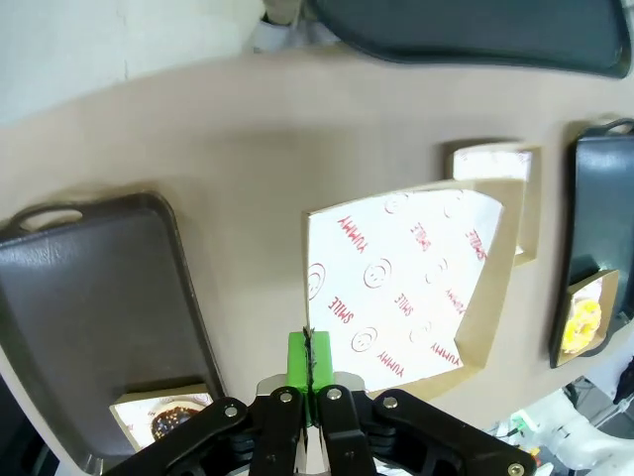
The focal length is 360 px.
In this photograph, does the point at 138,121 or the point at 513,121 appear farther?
the point at 513,121

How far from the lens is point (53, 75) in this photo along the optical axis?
36.51 inches

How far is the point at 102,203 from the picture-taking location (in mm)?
292

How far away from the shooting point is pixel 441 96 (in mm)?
341

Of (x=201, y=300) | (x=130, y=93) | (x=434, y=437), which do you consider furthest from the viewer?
(x=201, y=300)

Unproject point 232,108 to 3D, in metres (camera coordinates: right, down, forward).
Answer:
(-0.078, -0.124, 0.310)

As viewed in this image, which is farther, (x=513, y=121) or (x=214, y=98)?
(x=513, y=121)

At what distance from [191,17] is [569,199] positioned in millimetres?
1178

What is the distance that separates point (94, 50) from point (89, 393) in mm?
1131

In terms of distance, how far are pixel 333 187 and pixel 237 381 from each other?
0.823 ft

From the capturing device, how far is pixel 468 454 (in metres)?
0.071

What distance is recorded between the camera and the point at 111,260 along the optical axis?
12.92 inches

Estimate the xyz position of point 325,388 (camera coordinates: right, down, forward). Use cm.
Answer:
(0.3, 4.5, 10.4)

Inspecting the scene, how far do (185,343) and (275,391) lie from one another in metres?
0.304

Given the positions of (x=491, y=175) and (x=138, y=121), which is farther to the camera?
(x=491, y=175)

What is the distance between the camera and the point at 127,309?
346mm

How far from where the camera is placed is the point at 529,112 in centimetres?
36.4

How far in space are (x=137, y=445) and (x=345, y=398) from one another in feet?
1.353

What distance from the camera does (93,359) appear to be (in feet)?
1.165

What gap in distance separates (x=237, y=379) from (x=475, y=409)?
384 millimetres

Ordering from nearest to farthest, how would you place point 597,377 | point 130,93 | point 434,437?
point 434,437
point 130,93
point 597,377

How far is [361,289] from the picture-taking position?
0.172m

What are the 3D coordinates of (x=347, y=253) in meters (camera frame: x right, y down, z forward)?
(0.014, 0.005, 0.162)
